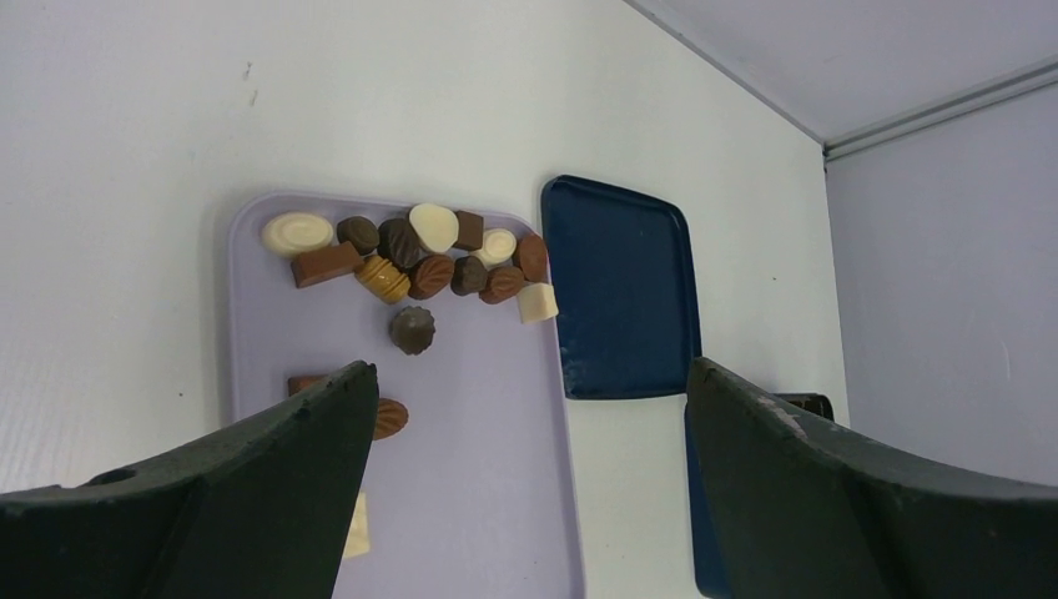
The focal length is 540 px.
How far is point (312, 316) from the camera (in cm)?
31.0
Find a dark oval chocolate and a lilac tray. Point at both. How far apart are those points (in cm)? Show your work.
Dark oval chocolate: pixel (398, 237), depth ≈ 33.7 cm
Lilac tray: pixel (468, 479), depth ≈ 35.4 cm
Gap in the image plane ≈ 16.3 cm
Depth gap = 35.4 − 33.7 = 1.7 cm
Distance = √(gap in the image plane² + depth gap²) = √(16.3² + 1.7²) = 16.4 cm
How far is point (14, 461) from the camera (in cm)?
22.5
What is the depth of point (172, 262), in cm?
27.3
